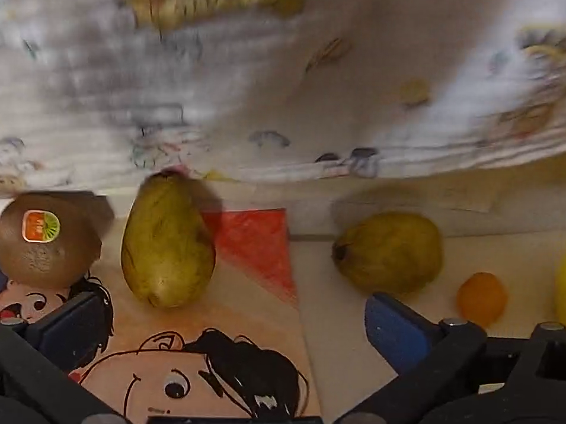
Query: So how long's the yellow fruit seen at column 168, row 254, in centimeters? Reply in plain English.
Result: Roughly 7.3 cm.
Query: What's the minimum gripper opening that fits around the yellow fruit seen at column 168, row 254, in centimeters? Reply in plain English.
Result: It measures about 4.9 cm.
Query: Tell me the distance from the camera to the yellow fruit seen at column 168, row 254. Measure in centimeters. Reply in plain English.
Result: Estimated at 22.8 cm.
